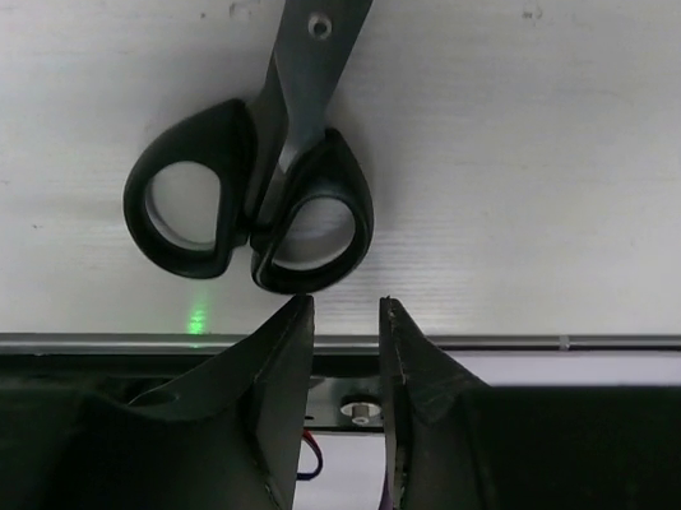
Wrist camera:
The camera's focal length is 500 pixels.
Moving straight along its axis, the tool tip reaches the level of the scissors at [274, 156] after 0.8 cm.
Measured sideways from the fingers, the position of the scissors at [274, 156] is 1.5 cm left.
